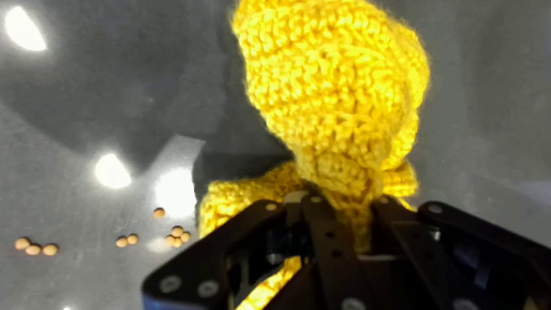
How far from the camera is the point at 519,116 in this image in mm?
263

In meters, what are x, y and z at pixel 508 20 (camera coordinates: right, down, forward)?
(0.170, -0.099, 0.232)

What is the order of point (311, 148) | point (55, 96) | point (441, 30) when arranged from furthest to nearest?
point (441, 30), point (55, 96), point (311, 148)

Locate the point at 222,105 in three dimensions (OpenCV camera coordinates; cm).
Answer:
(-3.0, -2.8, 17.9)

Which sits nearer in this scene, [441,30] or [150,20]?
[150,20]

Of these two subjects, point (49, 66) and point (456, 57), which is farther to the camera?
point (456, 57)

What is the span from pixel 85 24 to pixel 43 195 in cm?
8.8

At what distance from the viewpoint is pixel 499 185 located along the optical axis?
279mm

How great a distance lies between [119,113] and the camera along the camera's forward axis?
0.162 m

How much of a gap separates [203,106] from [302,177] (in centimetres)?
7.5

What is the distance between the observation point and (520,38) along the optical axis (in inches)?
9.45

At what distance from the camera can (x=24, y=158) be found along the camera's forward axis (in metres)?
0.154

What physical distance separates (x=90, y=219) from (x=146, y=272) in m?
0.046

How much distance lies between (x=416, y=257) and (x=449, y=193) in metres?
0.202

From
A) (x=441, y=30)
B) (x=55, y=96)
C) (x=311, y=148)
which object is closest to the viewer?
(x=311, y=148)

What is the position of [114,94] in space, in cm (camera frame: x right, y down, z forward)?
(-8.1, -3.1, 15.9)

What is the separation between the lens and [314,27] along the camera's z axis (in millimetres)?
132

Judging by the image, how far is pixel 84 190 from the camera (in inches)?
6.57

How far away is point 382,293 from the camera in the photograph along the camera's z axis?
0.265 feet

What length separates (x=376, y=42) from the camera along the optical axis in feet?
0.443

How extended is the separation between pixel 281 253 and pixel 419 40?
17.3 cm

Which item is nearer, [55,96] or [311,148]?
[311,148]
